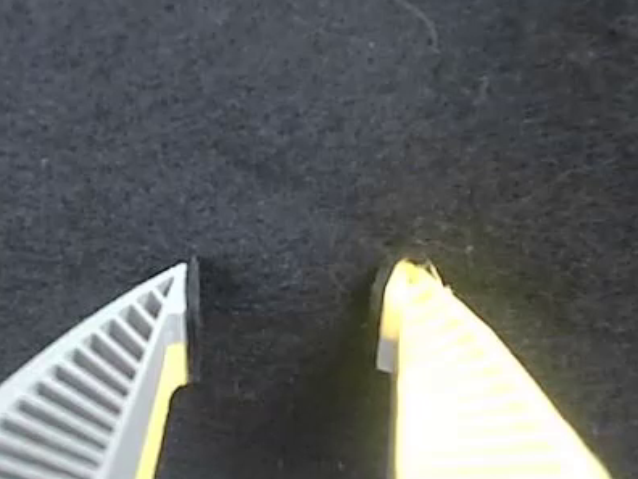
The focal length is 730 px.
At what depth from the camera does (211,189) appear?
15.2 cm

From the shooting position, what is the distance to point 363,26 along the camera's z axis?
5.42 inches

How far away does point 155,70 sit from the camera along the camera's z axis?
0.141 metres

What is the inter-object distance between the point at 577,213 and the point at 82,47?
105 mm

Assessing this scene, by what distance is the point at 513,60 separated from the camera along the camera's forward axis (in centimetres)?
14.0

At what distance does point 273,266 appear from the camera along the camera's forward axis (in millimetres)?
159

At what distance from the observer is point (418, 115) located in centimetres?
14.5

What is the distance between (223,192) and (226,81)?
2.4 centimetres

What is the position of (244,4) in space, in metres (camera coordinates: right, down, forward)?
(-0.014, -0.045, 0.136)

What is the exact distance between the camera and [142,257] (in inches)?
6.25

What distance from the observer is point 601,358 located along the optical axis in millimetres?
167

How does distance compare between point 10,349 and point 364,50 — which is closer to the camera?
point 364,50

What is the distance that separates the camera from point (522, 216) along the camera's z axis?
0.154 m

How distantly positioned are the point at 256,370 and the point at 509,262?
0.200 ft

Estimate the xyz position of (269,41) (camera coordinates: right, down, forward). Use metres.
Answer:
(-0.009, -0.039, 0.139)

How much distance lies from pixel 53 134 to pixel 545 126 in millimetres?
99

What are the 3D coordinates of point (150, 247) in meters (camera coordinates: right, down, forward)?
(-0.037, 0.002, 0.158)

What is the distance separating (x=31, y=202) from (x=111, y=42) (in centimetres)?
4.0

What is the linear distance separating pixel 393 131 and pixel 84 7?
6.6 cm
